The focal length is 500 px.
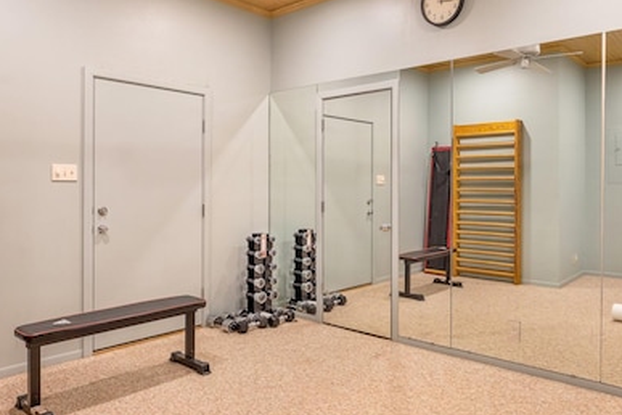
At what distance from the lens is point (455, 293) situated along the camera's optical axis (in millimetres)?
3879

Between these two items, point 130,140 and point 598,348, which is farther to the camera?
point 130,140

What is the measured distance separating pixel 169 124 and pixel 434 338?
9.54ft

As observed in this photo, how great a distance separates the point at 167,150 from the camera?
4.52m

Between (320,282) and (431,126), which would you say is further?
(320,282)

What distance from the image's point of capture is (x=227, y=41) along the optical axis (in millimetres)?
4946

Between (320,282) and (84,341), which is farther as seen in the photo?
(320,282)

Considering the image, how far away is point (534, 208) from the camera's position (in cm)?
347

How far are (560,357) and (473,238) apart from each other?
1.01m

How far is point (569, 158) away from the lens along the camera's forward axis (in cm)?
325

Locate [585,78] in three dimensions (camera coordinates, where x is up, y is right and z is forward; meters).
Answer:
(0.85, 1.81, 3.10)

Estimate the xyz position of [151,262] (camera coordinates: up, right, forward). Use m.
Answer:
(-0.47, -1.34, 4.43)

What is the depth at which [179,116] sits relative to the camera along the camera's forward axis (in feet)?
15.0

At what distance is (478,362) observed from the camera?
367 centimetres

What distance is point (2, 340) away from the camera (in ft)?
12.0

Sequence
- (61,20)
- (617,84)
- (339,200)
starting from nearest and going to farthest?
(617,84) → (61,20) → (339,200)

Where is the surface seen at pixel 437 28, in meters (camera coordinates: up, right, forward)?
(1.47, 1.04, 3.96)

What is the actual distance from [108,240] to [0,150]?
0.99 metres

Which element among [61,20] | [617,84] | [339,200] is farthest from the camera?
[339,200]

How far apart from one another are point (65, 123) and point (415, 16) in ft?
9.50

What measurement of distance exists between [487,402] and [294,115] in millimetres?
3257

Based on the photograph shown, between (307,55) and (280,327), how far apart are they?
2.66 meters

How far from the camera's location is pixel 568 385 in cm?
320
